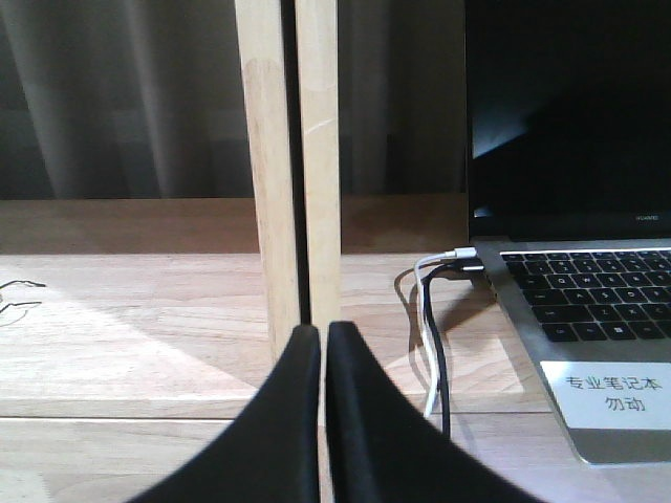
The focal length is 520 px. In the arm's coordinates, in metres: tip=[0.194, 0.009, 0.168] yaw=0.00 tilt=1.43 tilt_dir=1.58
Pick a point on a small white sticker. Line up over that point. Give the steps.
Small white sticker: pixel (600, 395)
Going straight down, the gripper lands: below the image
Offset right in the image ≈ 0.156 m
Offset up in the image ≈ 0.125 m
Image right, in the arm's axes = (cos(yaw), sin(yaw)) = (cos(0.00), sin(0.00)) = (1.000, 0.000)
Image up, in the arm's axes = (-sin(yaw), cos(yaw)) = (0.000, 1.000)
Move = offset right * image right + offset up * image up = 0.156 * (1.000, 0.000) + 0.125 * (0.000, 1.000) = (0.156, 0.125) m
Target = tip + move = (0.194, 0.009) + (0.156, 0.125) = (0.350, 0.134) m
Length of the move = sqrt(0.156^2 + 0.125^2) = 0.200 m
Lined up before the move (within 0.02 m)? 0.200 >= 0.02, so no
